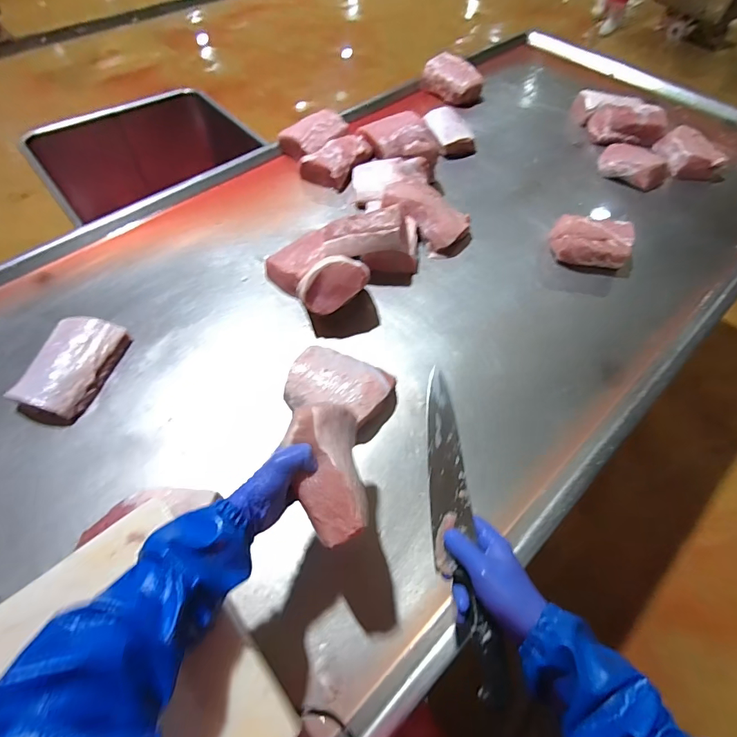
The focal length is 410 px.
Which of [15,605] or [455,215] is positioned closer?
[15,605]

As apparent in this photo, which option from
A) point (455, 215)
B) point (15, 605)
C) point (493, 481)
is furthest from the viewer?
point (455, 215)

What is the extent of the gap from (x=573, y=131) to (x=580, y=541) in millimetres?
1301

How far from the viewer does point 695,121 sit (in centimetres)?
129.6

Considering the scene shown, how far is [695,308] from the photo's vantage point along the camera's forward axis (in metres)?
0.826

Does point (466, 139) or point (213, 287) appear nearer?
point (213, 287)

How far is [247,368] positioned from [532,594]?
0.606 metres

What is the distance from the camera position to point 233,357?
799 mm

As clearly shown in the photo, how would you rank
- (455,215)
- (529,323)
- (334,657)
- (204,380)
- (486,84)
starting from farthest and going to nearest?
(486,84) > (455,215) > (529,323) > (204,380) > (334,657)

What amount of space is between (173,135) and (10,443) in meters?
1.383

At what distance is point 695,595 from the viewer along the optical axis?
1.203 m

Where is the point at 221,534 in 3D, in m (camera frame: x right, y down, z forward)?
(-0.144, 0.164, 0.396)

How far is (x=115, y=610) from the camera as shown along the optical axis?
1.095 ft

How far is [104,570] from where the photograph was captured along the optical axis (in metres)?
0.456

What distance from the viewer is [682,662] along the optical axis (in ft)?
3.768

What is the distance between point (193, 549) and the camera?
37.2 centimetres

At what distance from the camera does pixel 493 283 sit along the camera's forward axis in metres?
0.910

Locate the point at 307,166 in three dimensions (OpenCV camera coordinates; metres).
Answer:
(-0.153, -0.504, 1.055)

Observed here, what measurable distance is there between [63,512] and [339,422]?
0.469 metres

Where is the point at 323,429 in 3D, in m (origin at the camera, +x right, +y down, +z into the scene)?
(-0.053, 0.074, 0.483)

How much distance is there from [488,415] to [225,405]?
479mm

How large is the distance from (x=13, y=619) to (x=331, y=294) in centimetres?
60.3

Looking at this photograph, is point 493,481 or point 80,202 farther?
point 80,202
